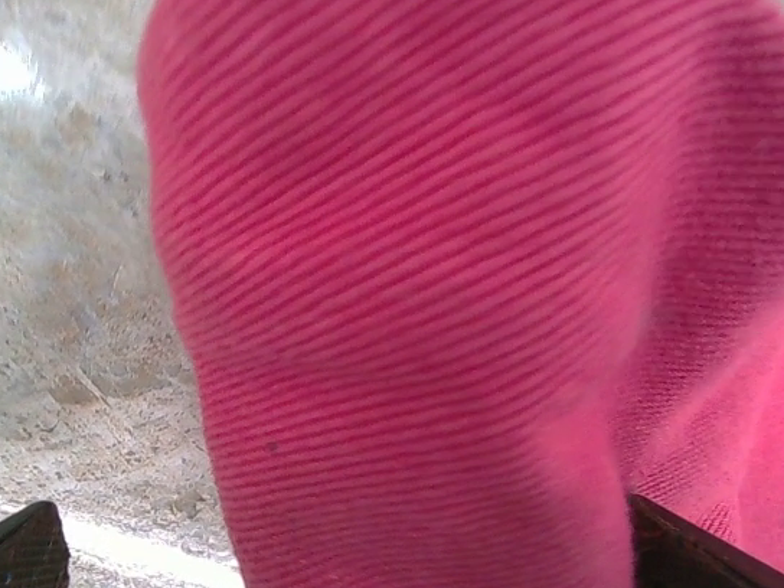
hand move to the ribbed fabric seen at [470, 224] ... 1.4 cm to the right, 5.6 cm up and 1.1 cm back
